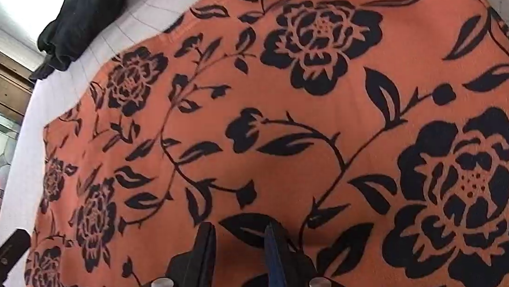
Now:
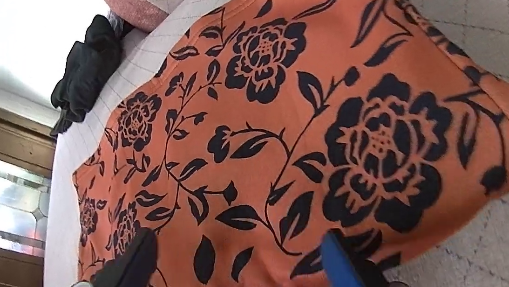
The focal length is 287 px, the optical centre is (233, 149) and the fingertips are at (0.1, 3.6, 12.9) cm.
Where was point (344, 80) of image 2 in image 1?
[433, 96]
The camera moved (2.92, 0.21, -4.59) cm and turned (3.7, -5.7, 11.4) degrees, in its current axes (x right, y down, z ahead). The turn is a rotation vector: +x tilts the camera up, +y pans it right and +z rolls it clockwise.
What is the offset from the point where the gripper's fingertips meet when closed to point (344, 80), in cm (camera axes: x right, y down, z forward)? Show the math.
Match in image 1: (433, 96)
Lens distortion: too large to triangulate
Depth ≈ 13.7 cm
Right of the camera ≈ 5.7 cm
Down from the camera ≈ -3.6 cm
From the fingertips = (right, down, depth) − fingertips = (5.7, -3.6, 13.7) − (0.1, 3.6, 12.9) = (5.6, -7.2, 0.8) cm
Between the fingers? no
